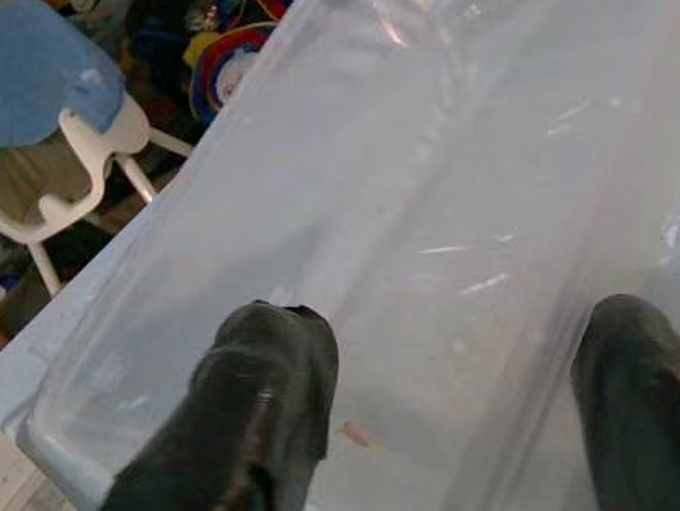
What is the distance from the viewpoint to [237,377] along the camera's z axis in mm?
73

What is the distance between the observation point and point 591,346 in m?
0.089

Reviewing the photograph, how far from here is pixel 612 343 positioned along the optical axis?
0.083 metres

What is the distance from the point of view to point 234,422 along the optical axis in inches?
2.63

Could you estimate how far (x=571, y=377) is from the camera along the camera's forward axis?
0.290 ft

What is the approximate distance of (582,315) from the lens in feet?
0.320

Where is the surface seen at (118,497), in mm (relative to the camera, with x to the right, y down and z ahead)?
(-21, 23, 64)

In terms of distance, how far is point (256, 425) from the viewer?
0.221ft

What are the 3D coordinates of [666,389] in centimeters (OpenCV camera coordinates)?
(3.5, 1.4, 6.8)

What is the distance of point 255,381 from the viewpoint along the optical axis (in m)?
0.072

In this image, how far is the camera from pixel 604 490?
0.258 feet

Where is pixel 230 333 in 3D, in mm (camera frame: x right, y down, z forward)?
(-14, 10, 87)
